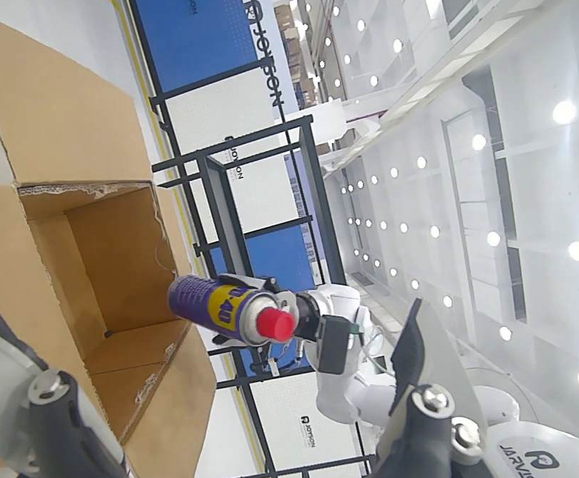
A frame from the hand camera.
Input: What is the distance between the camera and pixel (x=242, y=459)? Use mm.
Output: 2906
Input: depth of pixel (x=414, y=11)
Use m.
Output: 4.792
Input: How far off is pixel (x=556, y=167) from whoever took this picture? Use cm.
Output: 421.4
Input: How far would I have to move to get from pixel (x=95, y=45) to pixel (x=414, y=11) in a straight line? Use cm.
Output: 407.1
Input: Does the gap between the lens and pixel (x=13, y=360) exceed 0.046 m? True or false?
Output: True
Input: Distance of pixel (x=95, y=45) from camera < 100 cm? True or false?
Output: False
